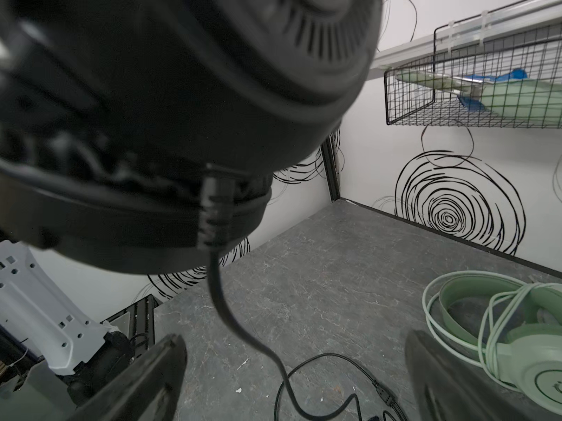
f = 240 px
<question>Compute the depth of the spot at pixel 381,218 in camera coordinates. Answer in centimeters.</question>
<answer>Roughly 72.3 centimeters.</answer>
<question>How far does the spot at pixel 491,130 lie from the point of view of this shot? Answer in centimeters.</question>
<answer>It's 45.6 centimeters away.</answer>
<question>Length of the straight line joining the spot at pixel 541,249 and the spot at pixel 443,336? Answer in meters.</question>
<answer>I get 0.296 meters.</answer>
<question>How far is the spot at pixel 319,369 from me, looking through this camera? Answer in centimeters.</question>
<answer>About 40.6 centimeters.</answer>
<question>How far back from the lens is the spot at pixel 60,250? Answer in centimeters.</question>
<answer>The camera is 8.2 centimeters from the spot at pixel 60,250.</answer>
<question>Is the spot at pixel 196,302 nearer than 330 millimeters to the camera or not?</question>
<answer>No</answer>
